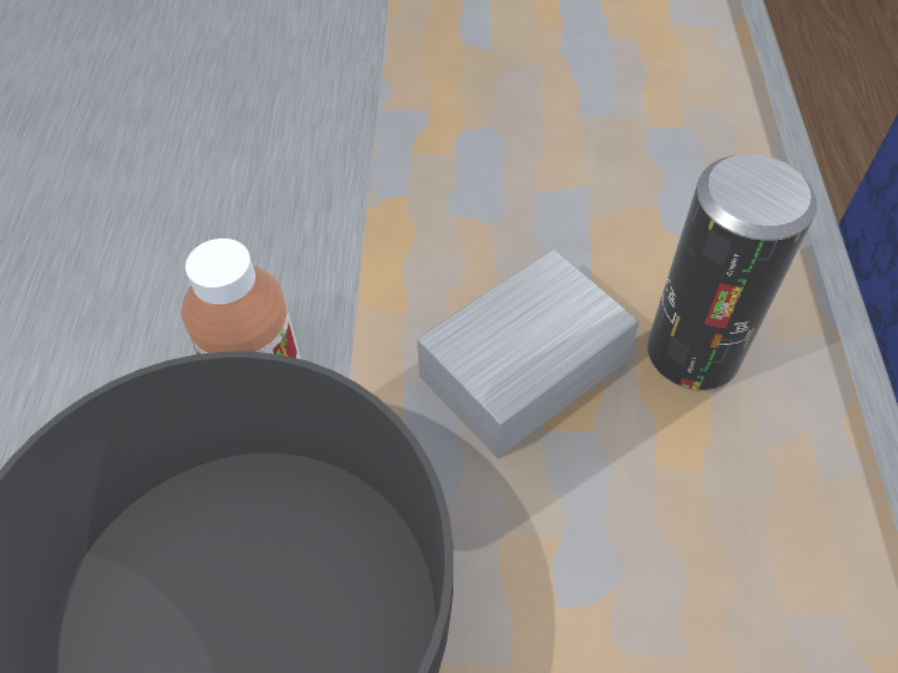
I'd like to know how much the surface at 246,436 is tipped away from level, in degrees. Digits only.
84

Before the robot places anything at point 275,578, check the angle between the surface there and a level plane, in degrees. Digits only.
0

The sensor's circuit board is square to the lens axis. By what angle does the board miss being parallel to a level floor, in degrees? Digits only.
35

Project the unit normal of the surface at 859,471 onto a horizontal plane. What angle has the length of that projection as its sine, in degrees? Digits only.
0

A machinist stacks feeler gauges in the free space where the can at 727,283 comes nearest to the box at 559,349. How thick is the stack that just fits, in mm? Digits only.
11

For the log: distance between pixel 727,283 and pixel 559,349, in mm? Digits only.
93

